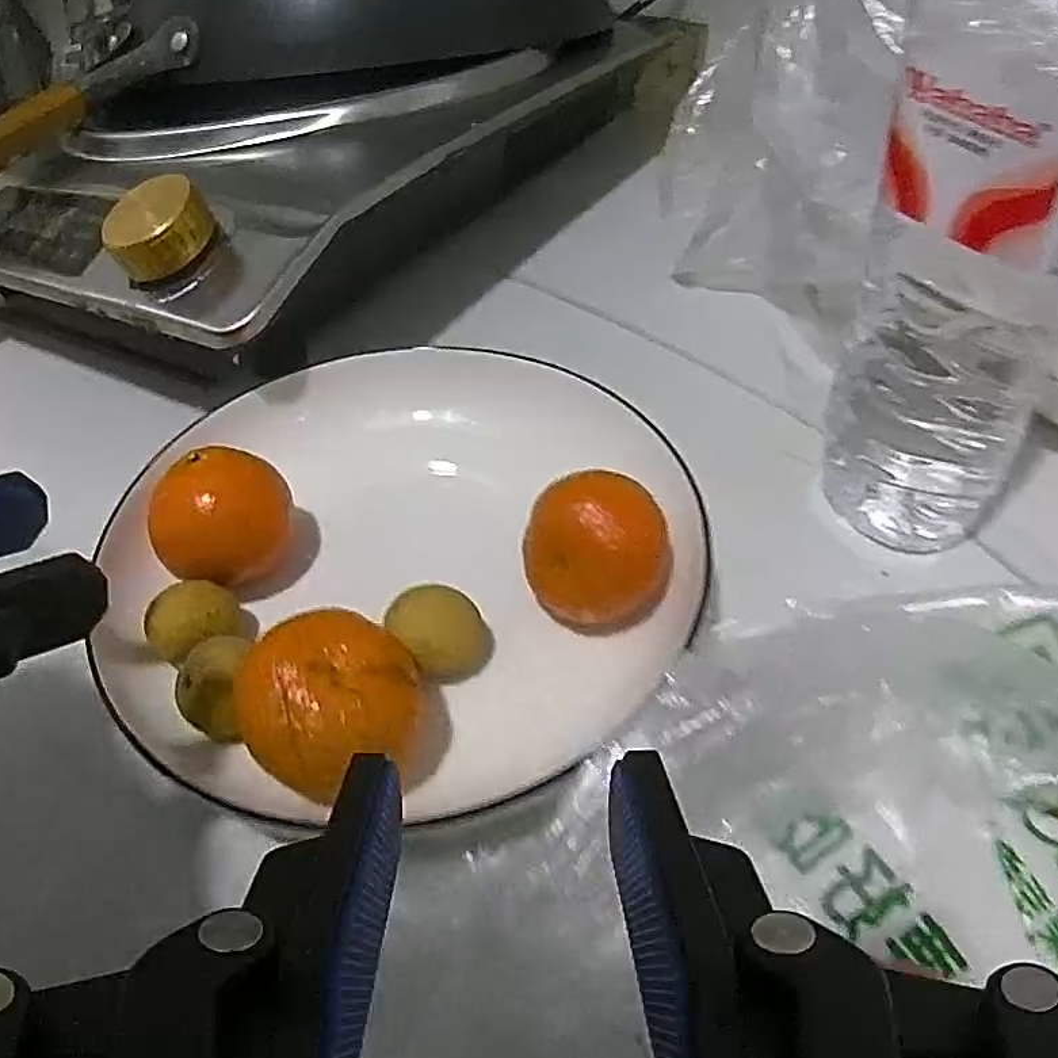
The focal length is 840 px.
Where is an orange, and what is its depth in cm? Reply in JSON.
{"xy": [594, 546], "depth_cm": 21.0}
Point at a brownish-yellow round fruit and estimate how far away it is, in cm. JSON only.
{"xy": [435, 619], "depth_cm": 20.9}
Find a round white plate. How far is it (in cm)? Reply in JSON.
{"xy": [420, 461], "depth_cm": 28.2}
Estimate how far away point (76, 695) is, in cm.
23.2
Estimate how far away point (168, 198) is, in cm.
25.1
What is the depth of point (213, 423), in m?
0.267
